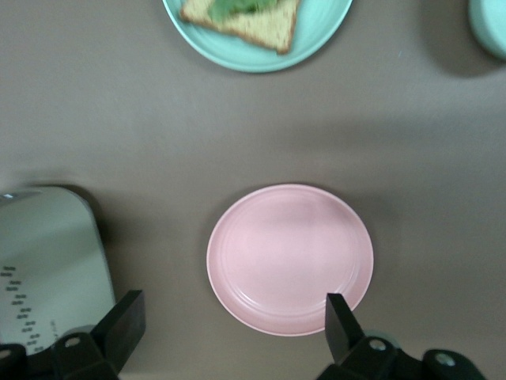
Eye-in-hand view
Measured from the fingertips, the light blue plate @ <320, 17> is 30 centimetres away.
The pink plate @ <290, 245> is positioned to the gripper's right.
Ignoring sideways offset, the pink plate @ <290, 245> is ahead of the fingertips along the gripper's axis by 22 centimetres.
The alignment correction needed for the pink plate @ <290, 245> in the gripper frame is 5 centimetres right and 2 centimetres down.
